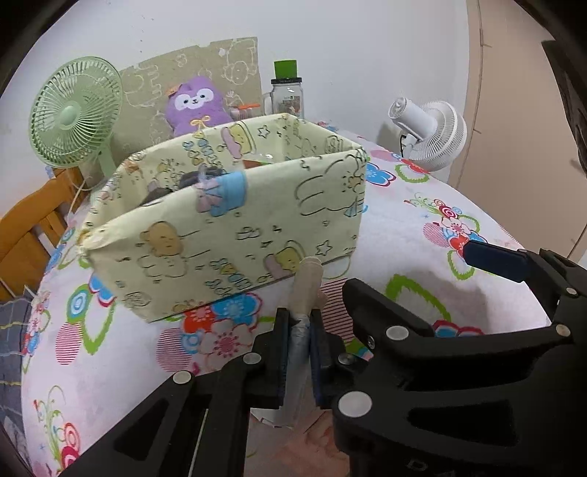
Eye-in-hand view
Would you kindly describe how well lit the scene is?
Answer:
The scene is fairly well lit, though the gripper in the foreground looks very dark.
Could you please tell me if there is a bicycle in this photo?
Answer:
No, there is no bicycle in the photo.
how far between the yellow fabric box at pixel (228, 235) and the spot at pixel (421, 235)
Measure in millimetres. Reply in plain English.
Answer:
That's roughly 196 mm.
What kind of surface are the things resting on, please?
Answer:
They are resting on a table with a white cloth printed with colourful flowers.
Pick the farther one: the yellow fabric box at pixel (228, 235) or the spot at pixel (421, 235). Reply in plain English.
Answer:
I'd go with the spot at pixel (421, 235).
How far does the camera sit from point (454, 167) (millimetres)? Reply in plain English.
Answer:
Roughly 982 mm from the viewpoint.
Point (408, 341) is it farther from camera than point (126, 201)?
Answer:
no
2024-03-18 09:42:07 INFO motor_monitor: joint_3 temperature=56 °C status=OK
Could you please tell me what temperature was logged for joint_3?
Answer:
The logged temperature for joint_3 was 56 °C.
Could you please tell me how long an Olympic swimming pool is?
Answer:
50 metres
